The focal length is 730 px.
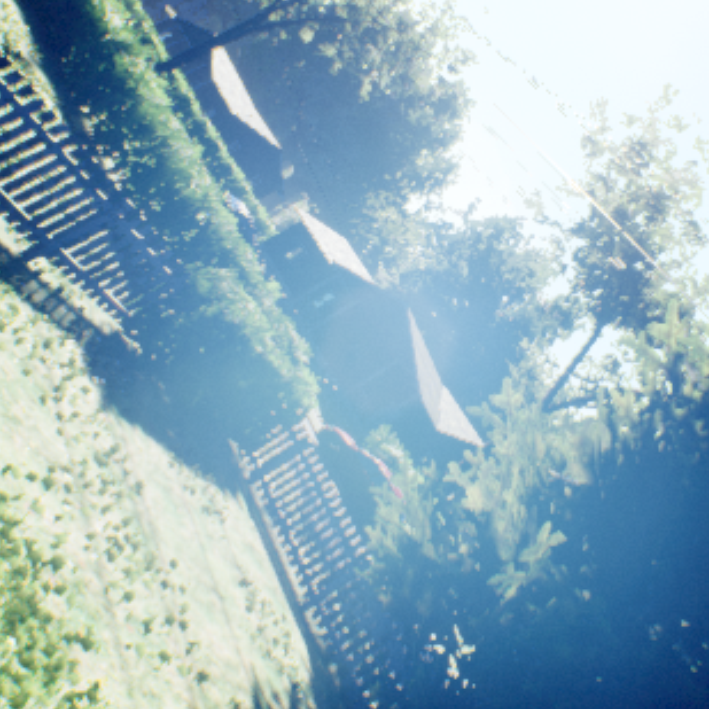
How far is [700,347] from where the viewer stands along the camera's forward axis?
10778 mm

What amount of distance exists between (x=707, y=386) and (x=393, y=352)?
32326 millimetres

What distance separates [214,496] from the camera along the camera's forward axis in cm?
1179

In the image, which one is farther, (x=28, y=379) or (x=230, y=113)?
(x=230, y=113)

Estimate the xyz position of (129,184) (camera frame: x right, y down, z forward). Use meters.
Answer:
(-5.32, -4.26, 18.62)

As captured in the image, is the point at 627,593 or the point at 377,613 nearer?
the point at 627,593

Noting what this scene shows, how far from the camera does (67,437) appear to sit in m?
8.17

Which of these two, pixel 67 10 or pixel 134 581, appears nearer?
pixel 134 581

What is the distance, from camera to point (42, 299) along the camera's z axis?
31.6 feet

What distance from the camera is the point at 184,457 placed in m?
11.5

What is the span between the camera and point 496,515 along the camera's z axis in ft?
29.5

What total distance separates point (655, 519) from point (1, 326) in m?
8.13

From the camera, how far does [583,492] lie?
11.2m

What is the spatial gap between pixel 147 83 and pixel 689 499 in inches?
637

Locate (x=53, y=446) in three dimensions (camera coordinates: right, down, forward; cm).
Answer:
(-274, 78, 777)

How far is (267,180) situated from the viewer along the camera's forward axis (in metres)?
74.9

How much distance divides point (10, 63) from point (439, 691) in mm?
8617

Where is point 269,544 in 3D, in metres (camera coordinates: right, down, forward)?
(-1.27, 3.05, 13.33)

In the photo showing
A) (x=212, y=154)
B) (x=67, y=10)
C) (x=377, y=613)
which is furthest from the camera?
(x=212, y=154)

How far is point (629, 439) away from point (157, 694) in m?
6.58

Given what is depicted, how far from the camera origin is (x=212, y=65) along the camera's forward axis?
63793 mm

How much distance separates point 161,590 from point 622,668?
5476 mm

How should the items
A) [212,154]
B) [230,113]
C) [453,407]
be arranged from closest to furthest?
1. [453,407]
2. [212,154]
3. [230,113]
